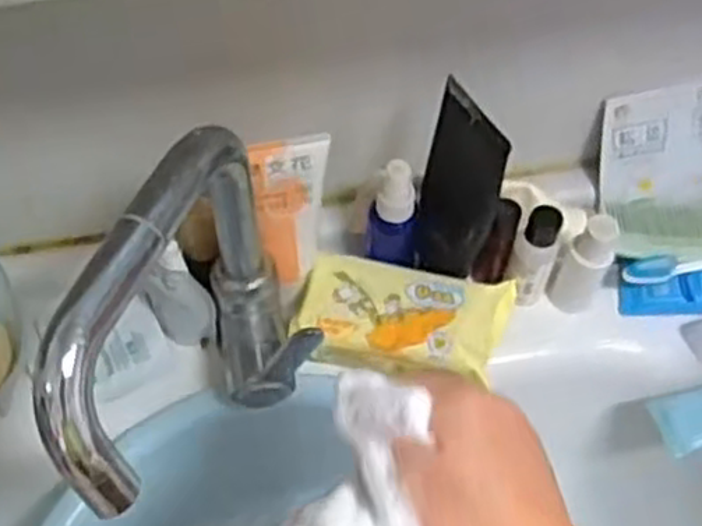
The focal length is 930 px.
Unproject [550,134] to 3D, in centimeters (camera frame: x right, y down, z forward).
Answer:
(13.2, -8.6, 63.3)

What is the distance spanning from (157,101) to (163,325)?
0.148 metres

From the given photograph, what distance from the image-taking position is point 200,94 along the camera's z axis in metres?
0.606

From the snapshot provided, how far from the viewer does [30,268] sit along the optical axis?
1.861 feet

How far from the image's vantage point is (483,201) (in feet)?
1.758

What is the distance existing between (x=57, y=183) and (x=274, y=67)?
0.162 m

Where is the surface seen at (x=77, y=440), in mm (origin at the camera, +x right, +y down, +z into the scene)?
(-106, 69, 352)

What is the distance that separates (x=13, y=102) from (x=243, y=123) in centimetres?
14.9

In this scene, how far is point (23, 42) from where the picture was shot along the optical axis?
0.572m

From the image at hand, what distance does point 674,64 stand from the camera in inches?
24.04

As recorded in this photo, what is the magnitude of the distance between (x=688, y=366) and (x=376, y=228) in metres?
0.216

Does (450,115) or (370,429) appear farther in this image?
(450,115)

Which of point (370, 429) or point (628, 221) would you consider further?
point (628, 221)

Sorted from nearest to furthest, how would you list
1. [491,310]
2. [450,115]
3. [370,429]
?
[370,429] → [450,115] → [491,310]

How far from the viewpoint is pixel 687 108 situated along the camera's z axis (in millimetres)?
627

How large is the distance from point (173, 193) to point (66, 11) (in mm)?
247

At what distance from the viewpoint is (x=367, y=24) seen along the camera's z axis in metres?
0.591

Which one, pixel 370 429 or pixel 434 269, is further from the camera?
pixel 434 269

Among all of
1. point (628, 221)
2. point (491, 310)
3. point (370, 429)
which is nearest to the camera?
point (370, 429)

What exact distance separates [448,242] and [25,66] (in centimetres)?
28.9

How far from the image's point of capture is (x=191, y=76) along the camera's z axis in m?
0.601

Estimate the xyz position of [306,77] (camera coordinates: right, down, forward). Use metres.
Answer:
(-0.029, -0.122, 0.609)

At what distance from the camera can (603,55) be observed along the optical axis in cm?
60.6
